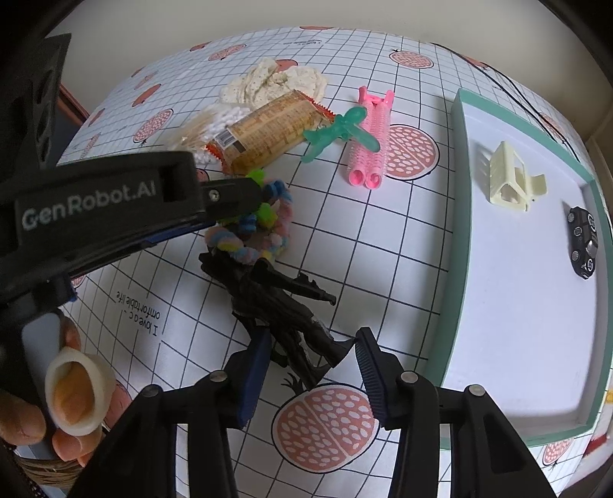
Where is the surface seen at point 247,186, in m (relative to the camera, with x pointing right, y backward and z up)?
(-0.032, -0.111, 0.042)

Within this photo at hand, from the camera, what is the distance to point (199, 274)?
15.8cm

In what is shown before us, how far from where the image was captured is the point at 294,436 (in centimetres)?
12.3

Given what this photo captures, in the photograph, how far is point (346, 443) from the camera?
0.385ft

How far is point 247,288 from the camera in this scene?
0.396 feet

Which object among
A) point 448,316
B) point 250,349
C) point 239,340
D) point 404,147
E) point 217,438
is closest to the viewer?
point 217,438

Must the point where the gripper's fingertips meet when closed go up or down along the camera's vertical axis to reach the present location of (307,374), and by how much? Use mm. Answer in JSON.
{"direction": "down", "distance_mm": 21}

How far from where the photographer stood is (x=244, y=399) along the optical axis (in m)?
0.068

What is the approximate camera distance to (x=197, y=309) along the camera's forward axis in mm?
151

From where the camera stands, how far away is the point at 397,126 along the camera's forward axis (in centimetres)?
17.2

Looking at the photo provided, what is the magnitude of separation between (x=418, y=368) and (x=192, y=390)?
12.3cm

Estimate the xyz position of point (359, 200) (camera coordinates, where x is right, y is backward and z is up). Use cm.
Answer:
(3.4, -15.7, 4.8)

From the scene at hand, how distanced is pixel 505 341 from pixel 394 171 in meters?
0.151

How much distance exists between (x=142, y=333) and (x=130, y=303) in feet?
0.104

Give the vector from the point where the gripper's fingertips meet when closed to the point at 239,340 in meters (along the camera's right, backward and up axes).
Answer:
(-0.047, -0.013, -0.009)

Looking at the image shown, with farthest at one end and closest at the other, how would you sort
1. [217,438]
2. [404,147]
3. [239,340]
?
1. [404,147]
2. [239,340]
3. [217,438]

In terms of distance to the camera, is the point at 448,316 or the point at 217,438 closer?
the point at 217,438

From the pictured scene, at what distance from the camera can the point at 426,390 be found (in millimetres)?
65

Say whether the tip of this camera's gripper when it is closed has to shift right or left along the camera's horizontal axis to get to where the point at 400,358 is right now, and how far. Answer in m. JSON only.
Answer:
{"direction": "right", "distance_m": 0.053}

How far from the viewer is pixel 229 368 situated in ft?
0.264

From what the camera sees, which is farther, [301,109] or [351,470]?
[301,109]

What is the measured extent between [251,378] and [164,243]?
150 millimetres

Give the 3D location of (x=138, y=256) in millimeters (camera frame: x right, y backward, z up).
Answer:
(-154, -171, 12)

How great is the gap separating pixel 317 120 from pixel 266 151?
49 mm

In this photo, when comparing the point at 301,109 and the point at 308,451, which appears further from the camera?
the point at 301,109

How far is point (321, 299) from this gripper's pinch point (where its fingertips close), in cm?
2.1

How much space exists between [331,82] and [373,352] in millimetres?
267
